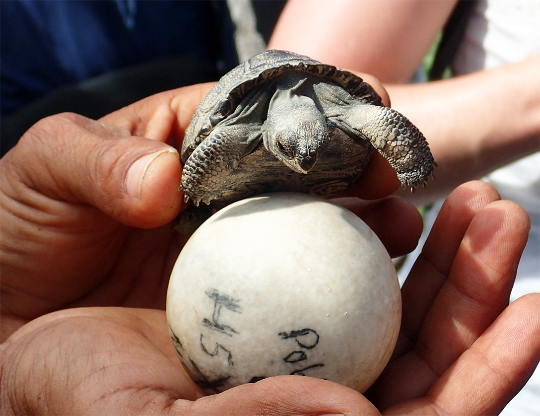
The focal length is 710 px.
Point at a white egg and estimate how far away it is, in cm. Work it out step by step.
Position in the image: (283, 295)
Endpoints: (167, 298), (398, 293)
Size in pixels = sqrt((398 - 167)**2 + (298 - 293)**2) = 231 px
True size ~ 5.5 cm
Distance from the camera = focal length * true size / size in pixels = 710 * 5.5 / 231 = 16.9 cm
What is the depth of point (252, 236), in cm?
17.2
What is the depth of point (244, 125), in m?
0.18
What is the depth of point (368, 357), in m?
0.17
